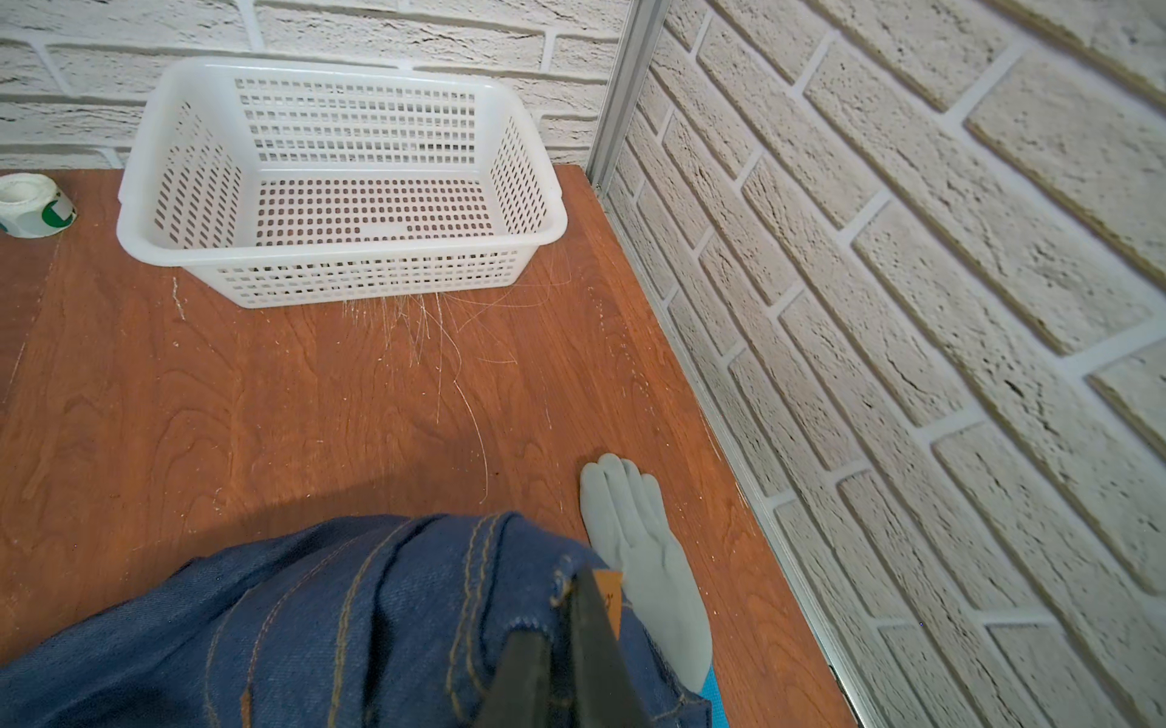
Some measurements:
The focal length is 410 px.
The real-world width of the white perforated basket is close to 25.1 cm.
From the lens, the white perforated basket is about 48.8 cm away.
